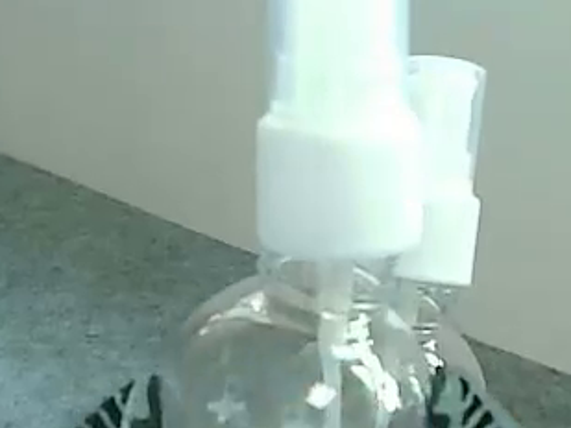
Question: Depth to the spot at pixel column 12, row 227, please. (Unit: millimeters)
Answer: 412 mm

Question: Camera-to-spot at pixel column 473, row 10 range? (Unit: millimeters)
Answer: 350 mm

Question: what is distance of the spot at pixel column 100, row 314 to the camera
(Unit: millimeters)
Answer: 345 mm

